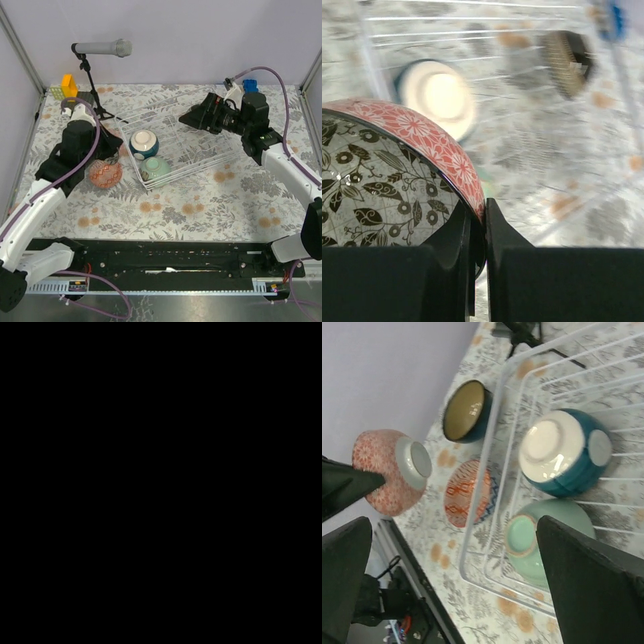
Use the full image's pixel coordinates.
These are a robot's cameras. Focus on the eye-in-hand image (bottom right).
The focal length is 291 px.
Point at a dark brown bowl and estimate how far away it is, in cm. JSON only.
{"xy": [467, 409], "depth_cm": 57.3}
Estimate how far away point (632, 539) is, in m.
0.328
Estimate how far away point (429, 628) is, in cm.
55.5
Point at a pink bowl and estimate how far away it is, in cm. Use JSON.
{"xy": [393, 470], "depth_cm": 32.5}
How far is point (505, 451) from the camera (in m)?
0.528
